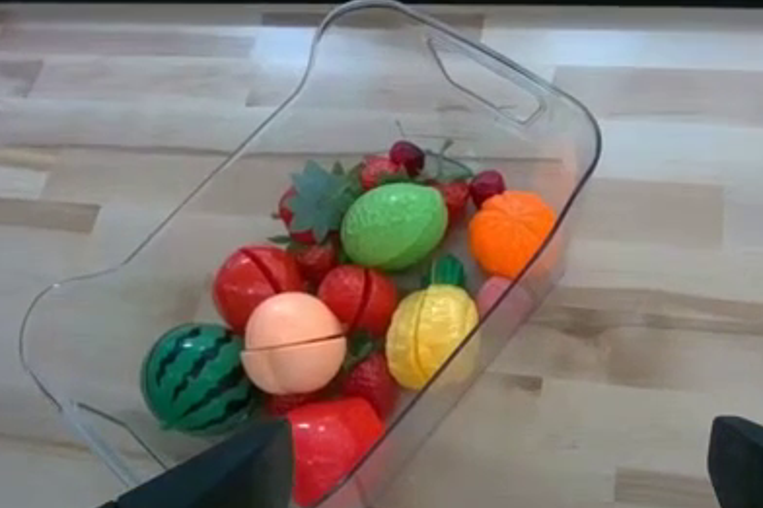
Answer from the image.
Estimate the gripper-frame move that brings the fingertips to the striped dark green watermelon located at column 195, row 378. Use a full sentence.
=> Shift 14.7 cm to the left, 7.8 cm down and 19.9 cm forward.
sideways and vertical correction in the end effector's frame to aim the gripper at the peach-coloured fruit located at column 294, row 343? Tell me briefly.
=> Move 9.1 cm to the left and 5.5 cm down.
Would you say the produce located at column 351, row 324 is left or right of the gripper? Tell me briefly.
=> Left.
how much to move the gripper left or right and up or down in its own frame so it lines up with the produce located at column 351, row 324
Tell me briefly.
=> Go 7.0 cm to the left and 5.7 cm down.
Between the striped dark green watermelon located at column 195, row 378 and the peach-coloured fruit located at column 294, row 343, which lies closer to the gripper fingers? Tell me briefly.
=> the peach-coloured fruit
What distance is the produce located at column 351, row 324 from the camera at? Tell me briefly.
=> Roughly 33.8 cm.
